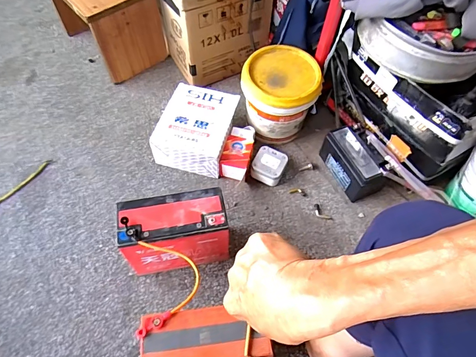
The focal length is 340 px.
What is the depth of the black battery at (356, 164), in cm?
76.8
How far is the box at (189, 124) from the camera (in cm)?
80.9
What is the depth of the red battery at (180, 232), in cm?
63.2
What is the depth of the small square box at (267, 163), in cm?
79.2
